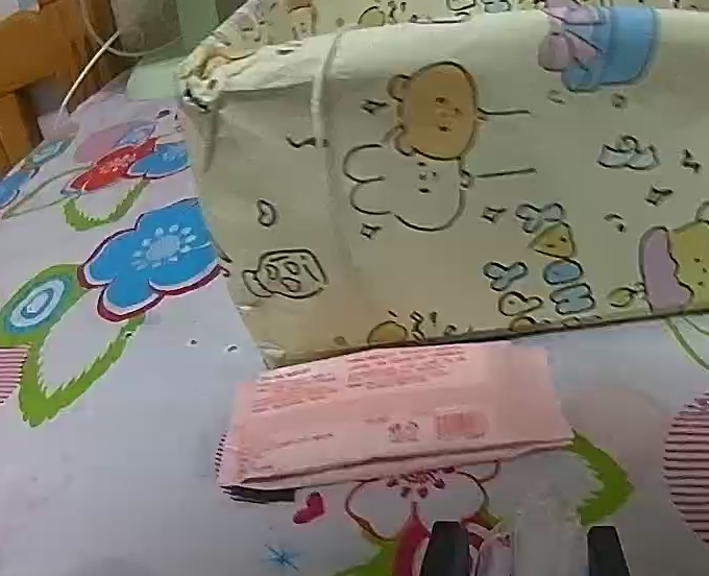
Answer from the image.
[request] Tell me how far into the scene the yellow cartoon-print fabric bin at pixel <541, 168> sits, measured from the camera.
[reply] 15 centimeters
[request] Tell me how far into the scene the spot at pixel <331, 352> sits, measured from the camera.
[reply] 19 centimeters
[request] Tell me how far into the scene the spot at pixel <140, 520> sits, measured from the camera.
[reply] 17 centimeters
